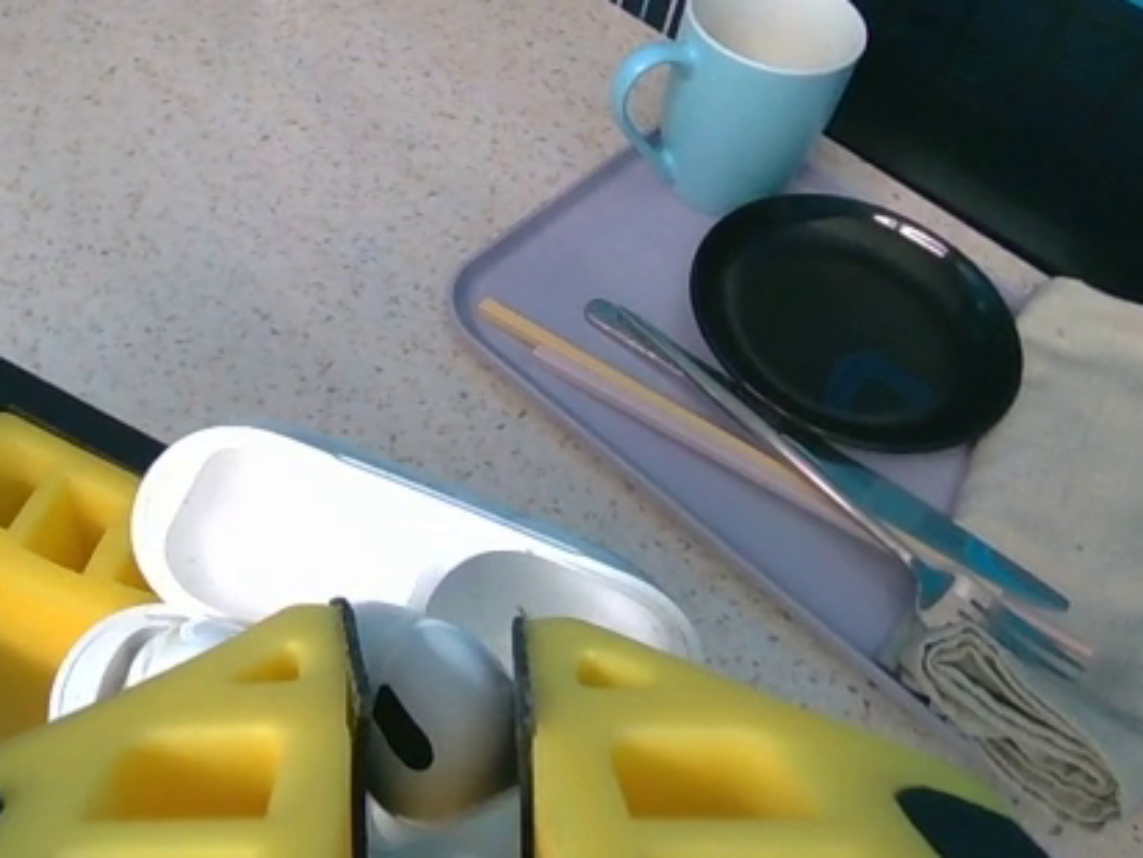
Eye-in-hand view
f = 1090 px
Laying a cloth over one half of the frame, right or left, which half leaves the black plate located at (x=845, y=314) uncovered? left
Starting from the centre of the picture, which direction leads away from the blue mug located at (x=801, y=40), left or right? left
